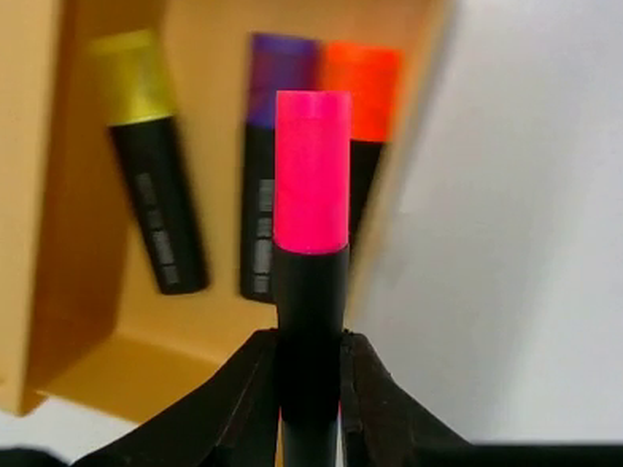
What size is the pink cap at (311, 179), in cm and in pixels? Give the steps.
Actual span ≈ 3.0 cm
Opposite edges: (310, 253), (313, 91)
Span in pixels = √((313 - 310)² + (253 - 91)²) = 162 px
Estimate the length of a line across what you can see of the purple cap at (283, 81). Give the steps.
Actual span ≈ 2.4 cm
Opposite edges: (250, 79), (315, 83)
Span in pixels = √((315 - 250)² + (83 - 79)²) = 65 px
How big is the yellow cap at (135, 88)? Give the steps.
Actual span ≈ 3.1 cm
Opposite edges: (121, 34), (143, 119)
Span in pixels = √((143 - 121)² + (119 - 34)²) = 88 px
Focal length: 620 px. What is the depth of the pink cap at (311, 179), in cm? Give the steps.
Depth = focal length × actual span / span in pixels = 620 × 3.0 / 162 = 11.5 cm
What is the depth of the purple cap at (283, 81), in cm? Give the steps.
Depth = focal length × actual span / span in pixels = 620 × 2.4 / 65 = 22.9 cm
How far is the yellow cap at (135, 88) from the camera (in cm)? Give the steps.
Depth = focal length × actual span / span in pixels = 620 × 3.1 / 88 = 21.8 cm
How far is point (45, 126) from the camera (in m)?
0.189
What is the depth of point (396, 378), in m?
0.271
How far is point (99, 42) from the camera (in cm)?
22.4
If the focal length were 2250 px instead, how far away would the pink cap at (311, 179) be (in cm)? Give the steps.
Depth = focal length × actual span / span in pixels = 2250 × 3.0 / 162 = 41.7 cm
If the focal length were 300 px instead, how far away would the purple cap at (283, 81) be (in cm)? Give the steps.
Depth = focal length × actual span / span in pixels = 300 × 2.4 / 65 = 11.1 cm
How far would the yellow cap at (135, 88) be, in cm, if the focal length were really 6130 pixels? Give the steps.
Depth = focal length × actual span / span in pixels = 6130 × 3.1 / 88 = 215.9 cm
